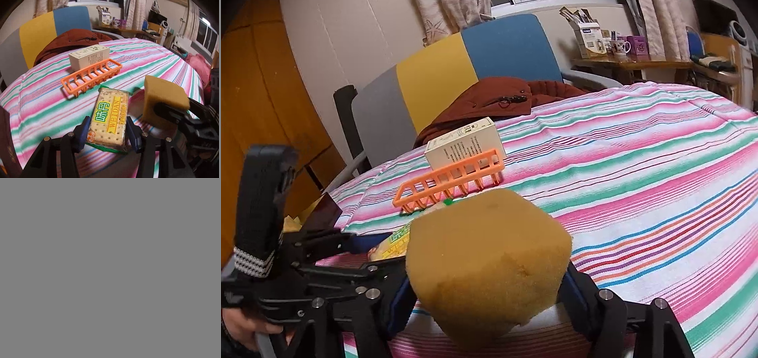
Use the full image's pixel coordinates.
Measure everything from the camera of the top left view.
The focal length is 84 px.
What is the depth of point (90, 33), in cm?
33.1
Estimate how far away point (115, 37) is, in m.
0.533
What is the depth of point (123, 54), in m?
0.278
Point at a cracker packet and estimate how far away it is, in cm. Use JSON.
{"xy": [109, 117], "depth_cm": 10.9}
